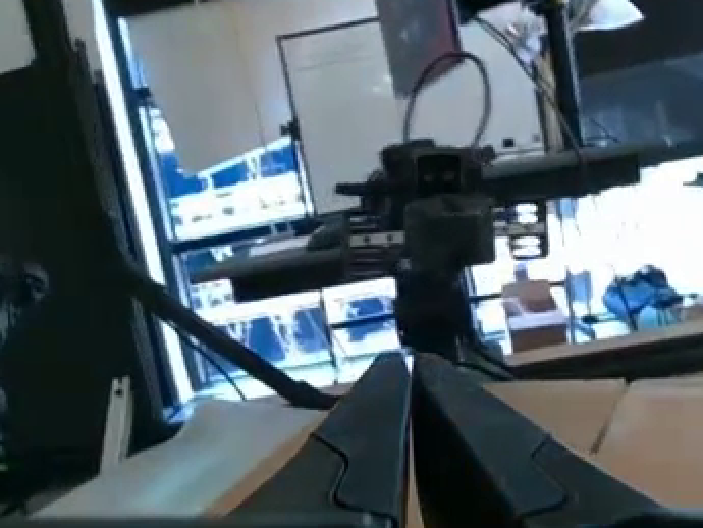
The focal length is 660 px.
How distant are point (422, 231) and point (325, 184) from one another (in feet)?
8.998

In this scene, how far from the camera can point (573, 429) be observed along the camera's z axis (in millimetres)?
553

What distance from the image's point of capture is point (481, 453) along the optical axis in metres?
0.070

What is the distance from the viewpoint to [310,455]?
69mm

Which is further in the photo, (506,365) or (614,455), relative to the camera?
(506,365)

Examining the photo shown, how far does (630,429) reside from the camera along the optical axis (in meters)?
0.527

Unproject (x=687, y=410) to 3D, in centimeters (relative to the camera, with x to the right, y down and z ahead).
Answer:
(27.6, 12.0, 53.6)

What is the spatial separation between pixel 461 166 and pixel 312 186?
8.853 feet

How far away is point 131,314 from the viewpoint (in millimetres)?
776

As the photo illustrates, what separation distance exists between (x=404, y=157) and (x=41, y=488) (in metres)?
0.603

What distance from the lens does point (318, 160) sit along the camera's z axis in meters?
3.258

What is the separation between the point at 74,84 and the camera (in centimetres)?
74.3

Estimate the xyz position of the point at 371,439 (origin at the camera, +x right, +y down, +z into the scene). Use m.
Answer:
(0.002, 0.019, 0.073)

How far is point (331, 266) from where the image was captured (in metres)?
1.063

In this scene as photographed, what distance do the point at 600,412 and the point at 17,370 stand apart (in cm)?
70.1

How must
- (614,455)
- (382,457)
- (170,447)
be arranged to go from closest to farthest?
(382,457) → (614,455) → (170,447)

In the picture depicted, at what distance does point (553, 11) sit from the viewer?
1.468m

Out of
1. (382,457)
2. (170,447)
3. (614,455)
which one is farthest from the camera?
(170,447)

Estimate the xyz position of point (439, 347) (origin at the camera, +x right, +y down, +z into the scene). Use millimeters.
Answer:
(103, 99, 777)

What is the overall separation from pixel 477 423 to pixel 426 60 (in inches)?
50.07

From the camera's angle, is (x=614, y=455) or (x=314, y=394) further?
(x=314, y=394)

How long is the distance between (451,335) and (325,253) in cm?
34.8

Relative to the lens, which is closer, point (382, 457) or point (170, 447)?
point (382, 457)
